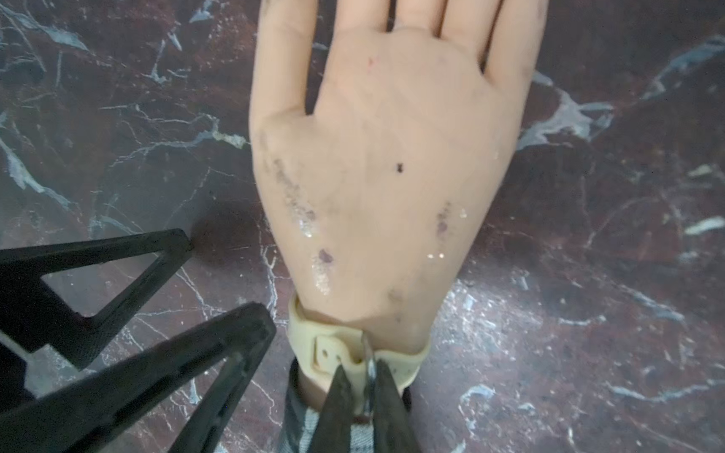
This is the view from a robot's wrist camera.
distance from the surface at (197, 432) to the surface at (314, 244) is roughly 6.7 centimeters
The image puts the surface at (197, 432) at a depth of 9.3 centimeters.
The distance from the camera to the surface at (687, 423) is 11.5 centimeters.
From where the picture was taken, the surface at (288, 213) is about 9.0 centimeters away.
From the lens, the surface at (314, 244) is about 9.1 centimeters away.
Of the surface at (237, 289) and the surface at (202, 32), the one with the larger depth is the surface at (237, 289).
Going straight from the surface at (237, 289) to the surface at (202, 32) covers 12.8 centimeters.
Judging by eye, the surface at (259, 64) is 8.9 centimeters from the camera.
